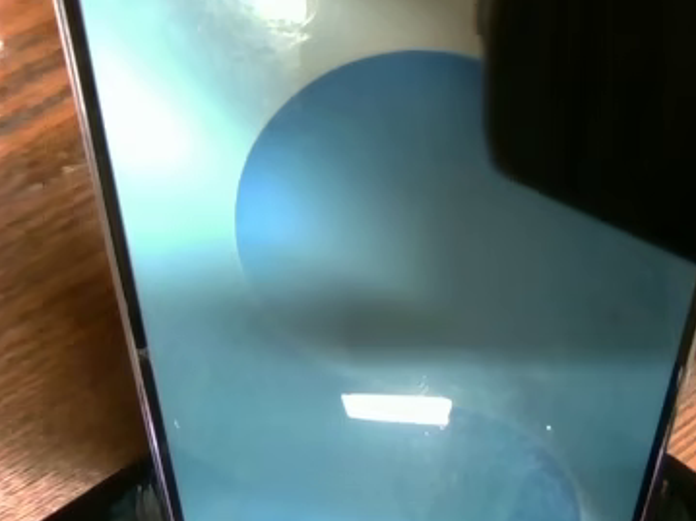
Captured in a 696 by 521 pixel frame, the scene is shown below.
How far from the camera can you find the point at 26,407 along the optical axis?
0.089 m

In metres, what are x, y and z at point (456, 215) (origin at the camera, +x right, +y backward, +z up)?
(0.012, -0.069, 0.005)

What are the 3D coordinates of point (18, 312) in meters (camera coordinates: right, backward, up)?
(-0.041, -0.083, -0.007)

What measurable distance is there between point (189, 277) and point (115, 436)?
3.5cm

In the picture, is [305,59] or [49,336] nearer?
[305,59]

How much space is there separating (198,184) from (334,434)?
0.037m

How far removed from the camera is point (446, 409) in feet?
0.262

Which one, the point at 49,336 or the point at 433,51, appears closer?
the point at 433,51

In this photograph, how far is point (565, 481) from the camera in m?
0.084

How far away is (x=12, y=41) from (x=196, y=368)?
0.135 feet

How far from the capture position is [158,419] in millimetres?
85

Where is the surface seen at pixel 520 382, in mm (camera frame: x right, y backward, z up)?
(22, -78, -15)

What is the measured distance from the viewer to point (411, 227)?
0.070 m

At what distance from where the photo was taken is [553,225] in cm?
6.9

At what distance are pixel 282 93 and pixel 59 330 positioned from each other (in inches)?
1.77

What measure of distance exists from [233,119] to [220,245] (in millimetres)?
14

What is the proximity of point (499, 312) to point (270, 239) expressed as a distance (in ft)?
0.092

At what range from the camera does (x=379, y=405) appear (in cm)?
8.1

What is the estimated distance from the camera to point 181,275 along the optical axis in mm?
75

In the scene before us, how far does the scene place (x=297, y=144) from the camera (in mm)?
67
